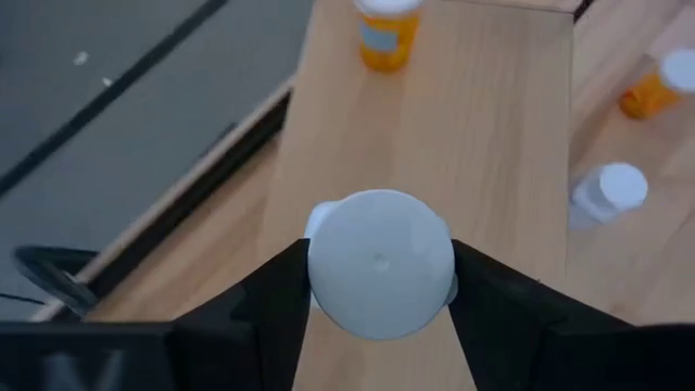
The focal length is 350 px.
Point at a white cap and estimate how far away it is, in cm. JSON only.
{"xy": [380, 246], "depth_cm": 8.9}
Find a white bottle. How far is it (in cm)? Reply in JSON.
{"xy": [609, 193], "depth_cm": 29.1}
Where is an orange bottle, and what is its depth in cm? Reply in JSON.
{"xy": [389, 16], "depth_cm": 19.9}
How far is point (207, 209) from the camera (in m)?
0.390
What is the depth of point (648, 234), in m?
0.361
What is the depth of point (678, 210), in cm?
36.5
